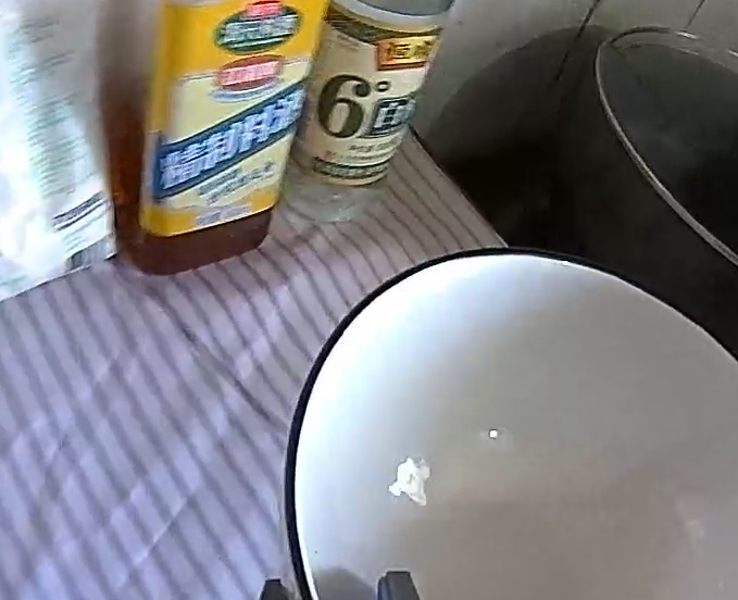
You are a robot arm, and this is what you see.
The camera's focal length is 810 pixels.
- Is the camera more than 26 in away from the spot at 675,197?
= no
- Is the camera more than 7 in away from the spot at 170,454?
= yes
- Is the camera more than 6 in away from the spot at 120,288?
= yes
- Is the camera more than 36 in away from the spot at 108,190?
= no
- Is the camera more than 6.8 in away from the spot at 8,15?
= yes
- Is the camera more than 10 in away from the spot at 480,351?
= no
